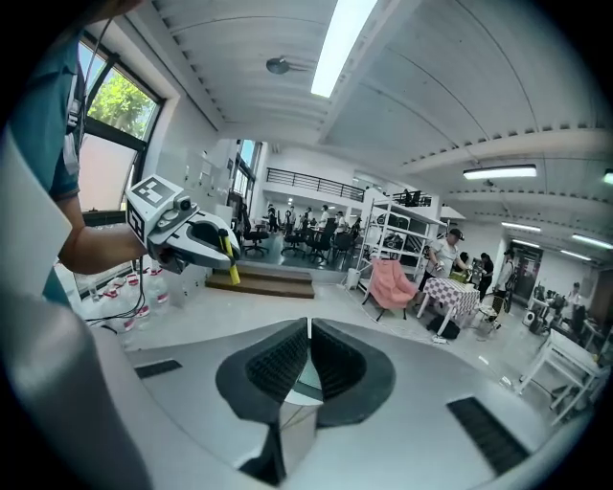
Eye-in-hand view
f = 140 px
- The point at (302, 125) and the point at (235, 211): distance?
a: 3.1 m
b: 7.6 m
c: 11.9 m
d: 4.9 m
- a
- Need the farther of the point at (235, 211) and the point at (267, 299) from the camera.
a: the point at (267, 299)
b: the point at (235, 211)
- b
- Tell me how far into the scene the point at (234, 300) sits, measured from the camera.
a: 2.3 m
b: 3.5 m
c: 5.2 m
- a
- In this photo, does the point at (381, 273) lie less than 1.4 m from the point the shot was taken from?
a: Yes
b: No
- b
- Depth to the point at (371, 314), please.
a: 2.6 m
b: 1.2 m
- a
- Distance of the point at (267, 299) relative to the point at (371, 314)?
a: 2.1 m
b: 4.1 m
- a
- Compute the depth of the point at (302, 125) in camera coordinates.
a: 7.7 m
b: 2.7 m
c: 4.6 m
- b
